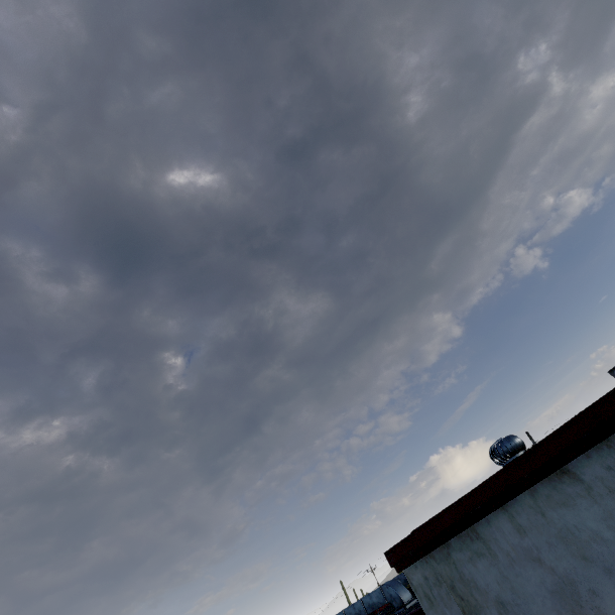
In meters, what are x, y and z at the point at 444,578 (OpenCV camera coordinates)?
(1.62, 3.21, 3.77)

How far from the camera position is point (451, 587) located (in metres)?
3.70

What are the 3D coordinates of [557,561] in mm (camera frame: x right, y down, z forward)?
(2376, 2414, 3042)

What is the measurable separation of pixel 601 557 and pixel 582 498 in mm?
458

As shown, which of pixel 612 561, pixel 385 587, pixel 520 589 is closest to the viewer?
pixel 612 561

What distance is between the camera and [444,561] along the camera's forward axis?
3803 mm

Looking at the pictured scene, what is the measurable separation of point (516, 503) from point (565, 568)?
574 mm

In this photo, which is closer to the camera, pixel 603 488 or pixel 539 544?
pixel 603 488

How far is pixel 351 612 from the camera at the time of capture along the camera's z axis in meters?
9.98

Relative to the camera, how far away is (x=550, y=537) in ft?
10.2

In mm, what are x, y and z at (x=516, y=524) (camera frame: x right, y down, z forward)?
(2174, 2257, 3323)

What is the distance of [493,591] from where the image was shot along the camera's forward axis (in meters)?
3.39

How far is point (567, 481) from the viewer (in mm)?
3078

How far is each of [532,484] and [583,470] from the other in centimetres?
46

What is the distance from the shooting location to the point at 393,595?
9020 mm

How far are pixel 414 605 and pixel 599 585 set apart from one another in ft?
25.0

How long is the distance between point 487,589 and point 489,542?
47cm

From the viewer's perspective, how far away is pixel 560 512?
121 inches

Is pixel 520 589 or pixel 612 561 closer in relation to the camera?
pixel 612 561

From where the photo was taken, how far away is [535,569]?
124 inches

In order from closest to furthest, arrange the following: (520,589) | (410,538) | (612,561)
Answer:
1. (612,561)
2. (520,589)
3. (410,538)

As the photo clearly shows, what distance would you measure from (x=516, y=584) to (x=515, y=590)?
6cm

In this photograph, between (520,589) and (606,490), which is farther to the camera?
(520,589)
